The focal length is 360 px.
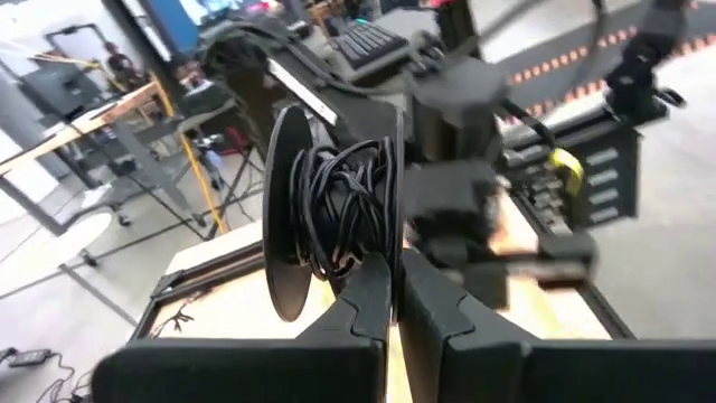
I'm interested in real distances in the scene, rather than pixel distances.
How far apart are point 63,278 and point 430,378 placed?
4.071 metres

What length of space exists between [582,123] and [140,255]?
3.142 m

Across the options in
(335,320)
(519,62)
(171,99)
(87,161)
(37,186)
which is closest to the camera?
(335,320)

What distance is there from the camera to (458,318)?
65 millimetres

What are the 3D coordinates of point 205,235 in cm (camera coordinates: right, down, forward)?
(-115.7, 22.8, 268.8)

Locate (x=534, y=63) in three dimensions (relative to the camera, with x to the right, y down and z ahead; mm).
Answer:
(1141, -933, 2370)

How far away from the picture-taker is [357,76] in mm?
939

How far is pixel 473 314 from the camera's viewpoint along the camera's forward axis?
66 millimetres

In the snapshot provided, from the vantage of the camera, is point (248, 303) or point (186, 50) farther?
point (186, 50)

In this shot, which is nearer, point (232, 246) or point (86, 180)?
point (232, 246)

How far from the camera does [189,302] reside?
0.722m

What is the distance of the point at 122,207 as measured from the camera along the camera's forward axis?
3.811 meters

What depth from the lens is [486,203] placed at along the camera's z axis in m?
0.225

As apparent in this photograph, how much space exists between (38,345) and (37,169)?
2.317 metres

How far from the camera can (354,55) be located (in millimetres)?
988

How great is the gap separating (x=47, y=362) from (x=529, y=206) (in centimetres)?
288.2

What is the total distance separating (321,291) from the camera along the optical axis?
1.996 ft

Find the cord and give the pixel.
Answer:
(344, 213)
